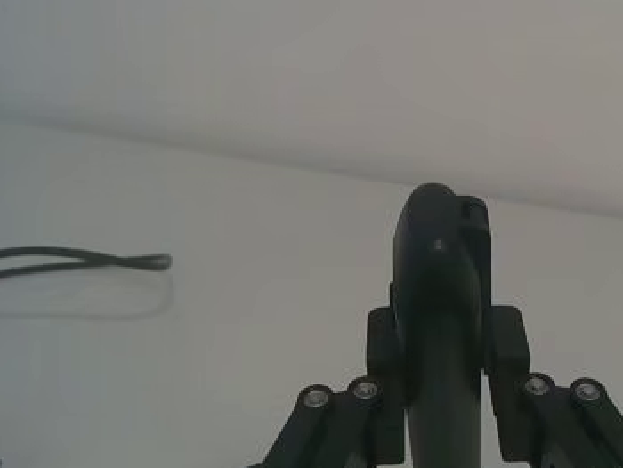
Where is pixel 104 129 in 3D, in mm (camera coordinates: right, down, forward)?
(-233, -121, 831)

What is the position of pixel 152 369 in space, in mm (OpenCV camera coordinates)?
(-95, 81, 449)

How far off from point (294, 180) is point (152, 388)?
0.275 m

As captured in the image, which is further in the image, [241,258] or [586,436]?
[241,258]

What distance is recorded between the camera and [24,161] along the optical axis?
0.708 metres

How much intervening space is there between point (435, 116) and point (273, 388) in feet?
1.080

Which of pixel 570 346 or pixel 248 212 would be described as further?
pixel 248 212

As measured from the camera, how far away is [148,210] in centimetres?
62.0

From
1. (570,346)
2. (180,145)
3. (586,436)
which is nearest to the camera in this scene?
(586,436)

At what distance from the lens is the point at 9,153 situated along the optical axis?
0.725m

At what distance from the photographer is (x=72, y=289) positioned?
526 millimetres

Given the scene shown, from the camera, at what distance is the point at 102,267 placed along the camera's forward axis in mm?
547

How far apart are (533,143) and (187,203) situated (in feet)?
1.029

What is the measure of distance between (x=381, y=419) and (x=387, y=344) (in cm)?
1.7

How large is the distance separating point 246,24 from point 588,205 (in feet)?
1.218

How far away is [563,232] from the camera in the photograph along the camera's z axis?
0.561m

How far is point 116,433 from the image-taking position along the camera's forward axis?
16.03 inches

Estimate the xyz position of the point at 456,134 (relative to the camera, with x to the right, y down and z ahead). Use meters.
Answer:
(0.137, -0.095, 0.648)

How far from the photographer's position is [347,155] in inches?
28.06

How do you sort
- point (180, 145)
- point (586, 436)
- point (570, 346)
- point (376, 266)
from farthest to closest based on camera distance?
point (180, 145)
point (376, 266)
point (570, 346)
point (586, 436)

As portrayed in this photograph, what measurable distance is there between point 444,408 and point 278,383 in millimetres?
281

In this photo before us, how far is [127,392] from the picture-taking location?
1.424ft
